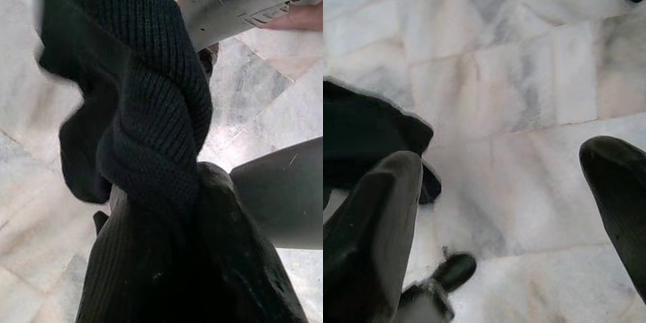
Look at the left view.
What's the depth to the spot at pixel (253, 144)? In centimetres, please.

Around 83.4 centimetres.

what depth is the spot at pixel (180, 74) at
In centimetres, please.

Estimated at 6.2 centimetres.

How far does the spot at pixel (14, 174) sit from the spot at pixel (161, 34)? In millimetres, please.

I get 798 millimetres.

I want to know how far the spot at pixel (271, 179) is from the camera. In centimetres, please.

Approximately 26.0 centimetres.

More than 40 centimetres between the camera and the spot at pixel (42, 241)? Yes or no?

Yes

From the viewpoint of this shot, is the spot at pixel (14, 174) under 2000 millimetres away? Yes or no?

Yes

